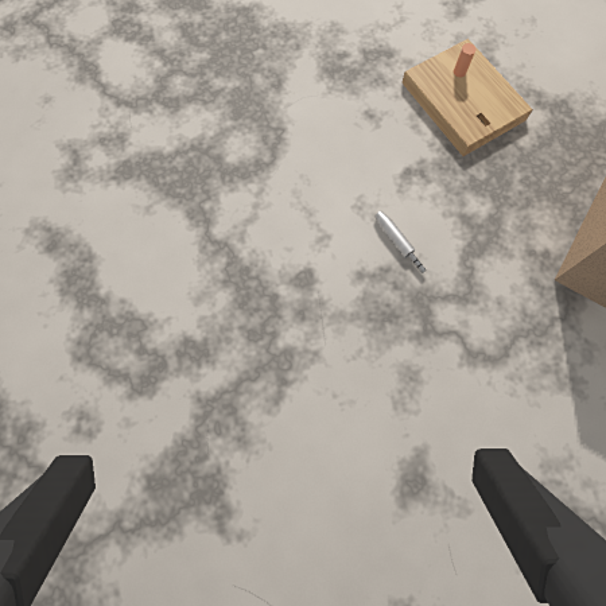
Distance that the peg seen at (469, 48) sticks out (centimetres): 2.0 centimeters
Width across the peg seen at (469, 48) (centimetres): 0.9 centimeters
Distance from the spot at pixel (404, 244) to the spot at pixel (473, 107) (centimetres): 10.6 centimeters
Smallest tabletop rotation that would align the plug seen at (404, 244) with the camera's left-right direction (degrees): 56°
